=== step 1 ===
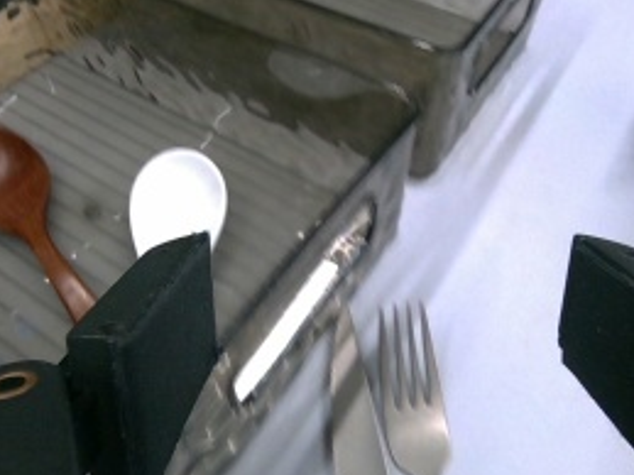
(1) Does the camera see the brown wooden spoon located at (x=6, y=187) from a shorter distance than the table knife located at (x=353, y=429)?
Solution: no
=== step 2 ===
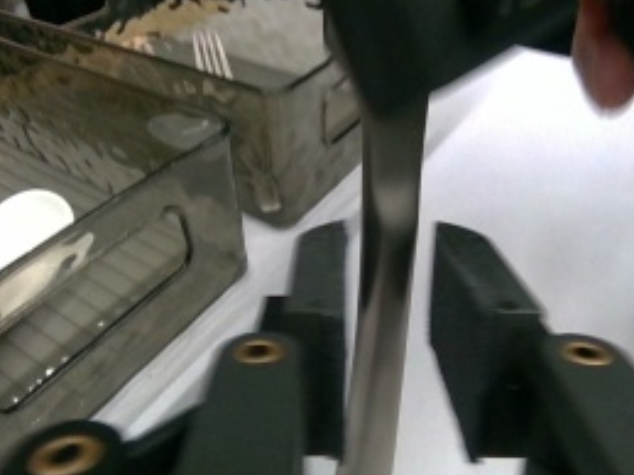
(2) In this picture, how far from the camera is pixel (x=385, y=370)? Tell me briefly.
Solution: Somewhere near 8.8 cm.
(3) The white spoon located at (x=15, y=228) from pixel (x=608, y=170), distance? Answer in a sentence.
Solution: I'd say 32.0 cm.
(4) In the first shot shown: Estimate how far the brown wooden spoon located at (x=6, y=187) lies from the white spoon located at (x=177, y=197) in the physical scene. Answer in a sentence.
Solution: I get 7.9 cm.
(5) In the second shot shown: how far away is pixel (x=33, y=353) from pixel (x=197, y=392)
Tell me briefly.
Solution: Estimated: 7.0 cm.
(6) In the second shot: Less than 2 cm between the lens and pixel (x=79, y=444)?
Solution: no
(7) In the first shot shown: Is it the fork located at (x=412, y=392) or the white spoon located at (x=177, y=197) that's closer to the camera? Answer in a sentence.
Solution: That would be the fork.
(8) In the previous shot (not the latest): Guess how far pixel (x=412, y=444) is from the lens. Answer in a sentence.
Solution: It's about 19.6 cm away.
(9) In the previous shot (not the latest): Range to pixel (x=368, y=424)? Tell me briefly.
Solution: Depth: 19.5 cm.
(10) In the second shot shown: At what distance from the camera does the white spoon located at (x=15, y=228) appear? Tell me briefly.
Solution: Estimated at 24.9 cm.
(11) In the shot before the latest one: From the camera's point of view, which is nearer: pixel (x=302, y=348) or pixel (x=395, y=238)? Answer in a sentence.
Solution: Pixel (x=302, y=348) is in front.
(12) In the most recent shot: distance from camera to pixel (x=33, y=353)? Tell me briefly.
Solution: Approximately 21.7 cm.
